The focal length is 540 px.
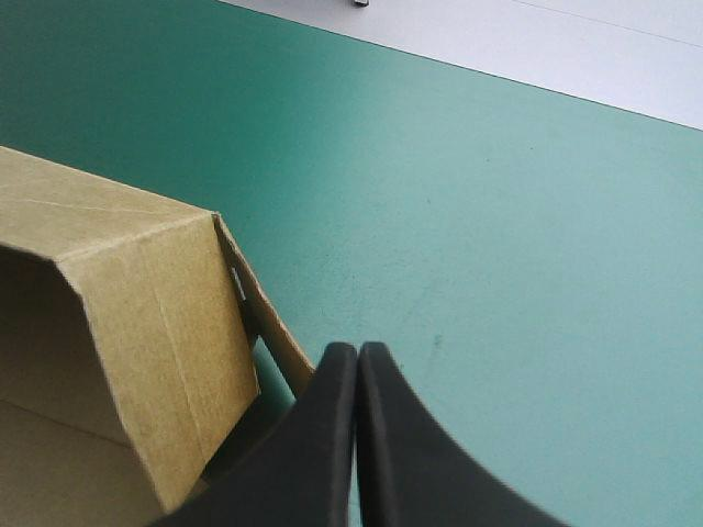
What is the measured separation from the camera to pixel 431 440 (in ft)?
0.264

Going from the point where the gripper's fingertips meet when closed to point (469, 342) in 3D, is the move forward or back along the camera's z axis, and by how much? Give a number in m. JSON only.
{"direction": "forward", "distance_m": 0.316}

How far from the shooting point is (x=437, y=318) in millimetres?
448

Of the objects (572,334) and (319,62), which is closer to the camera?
(572,334)

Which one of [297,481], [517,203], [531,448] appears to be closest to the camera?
[297,481]

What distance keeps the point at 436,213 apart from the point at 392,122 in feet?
0.418

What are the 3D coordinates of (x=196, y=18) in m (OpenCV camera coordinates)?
(-0.185, -0.264, 0.656)

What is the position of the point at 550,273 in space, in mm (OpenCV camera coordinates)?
(179, 32, 487)

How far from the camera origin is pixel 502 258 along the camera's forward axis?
491mm

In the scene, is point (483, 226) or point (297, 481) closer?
point (297, 481)

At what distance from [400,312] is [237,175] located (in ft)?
0.670

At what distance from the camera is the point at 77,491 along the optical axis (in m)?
0.345

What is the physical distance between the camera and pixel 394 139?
56.8 centimetres

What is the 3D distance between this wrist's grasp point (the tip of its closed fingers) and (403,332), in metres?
0.322

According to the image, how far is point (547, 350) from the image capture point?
0.441 meters

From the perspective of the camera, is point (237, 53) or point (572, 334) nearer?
point (572, 334)

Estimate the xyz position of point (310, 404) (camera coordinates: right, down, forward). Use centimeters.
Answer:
(-0.7, 2.8, 9.1)

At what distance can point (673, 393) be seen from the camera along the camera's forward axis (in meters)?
0.430

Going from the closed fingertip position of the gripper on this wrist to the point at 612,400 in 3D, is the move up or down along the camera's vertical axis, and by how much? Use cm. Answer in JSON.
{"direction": "down", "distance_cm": 9.3}

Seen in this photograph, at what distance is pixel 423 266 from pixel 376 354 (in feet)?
1.219

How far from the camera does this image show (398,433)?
82mm

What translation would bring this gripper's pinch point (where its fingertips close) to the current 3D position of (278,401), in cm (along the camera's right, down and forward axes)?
(-5.3, 8.6, 27.1)

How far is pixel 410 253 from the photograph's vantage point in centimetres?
48.5

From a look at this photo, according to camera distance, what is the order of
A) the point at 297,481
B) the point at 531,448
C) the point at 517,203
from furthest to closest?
the point at 517,203
the point at 531,448
the point at 297,481

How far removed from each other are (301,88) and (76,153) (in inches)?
9.35

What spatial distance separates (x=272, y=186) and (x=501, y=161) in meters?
0.238

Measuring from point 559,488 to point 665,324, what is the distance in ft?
0.595
